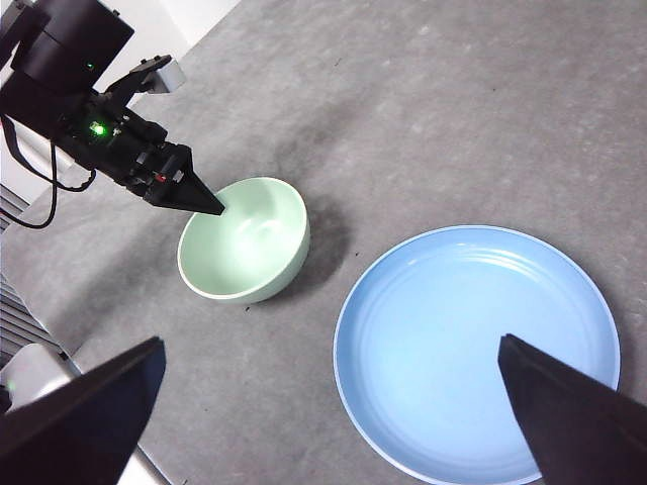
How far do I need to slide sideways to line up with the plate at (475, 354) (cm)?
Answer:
10.9 right
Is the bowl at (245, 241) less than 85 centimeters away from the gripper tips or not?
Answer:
Yes.
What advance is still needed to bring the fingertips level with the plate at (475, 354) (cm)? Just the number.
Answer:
18.8
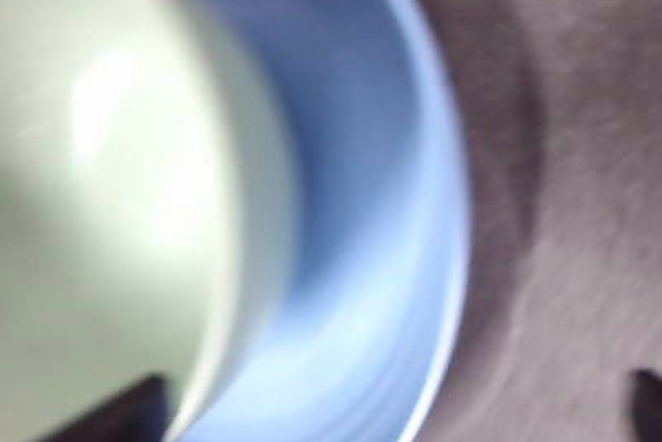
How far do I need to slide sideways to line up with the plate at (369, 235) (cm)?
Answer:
0.8 left
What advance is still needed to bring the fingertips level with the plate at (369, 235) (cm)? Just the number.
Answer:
8.6
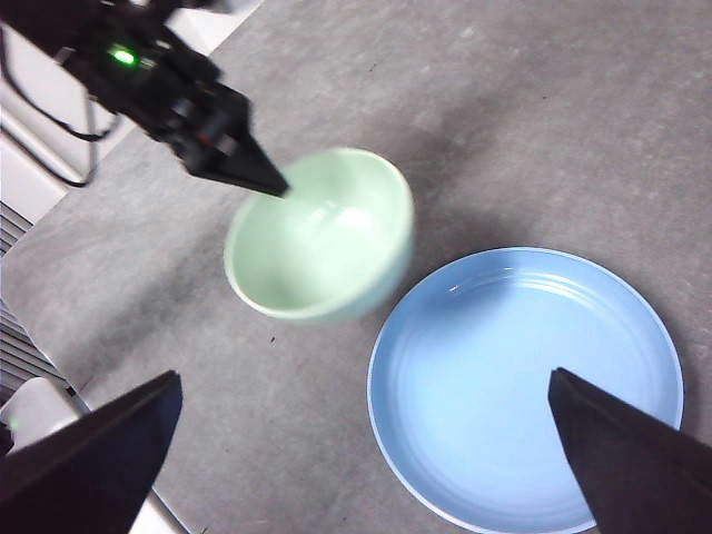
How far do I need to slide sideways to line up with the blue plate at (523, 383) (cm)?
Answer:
10.9 right
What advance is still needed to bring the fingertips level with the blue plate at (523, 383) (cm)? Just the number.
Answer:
19.1
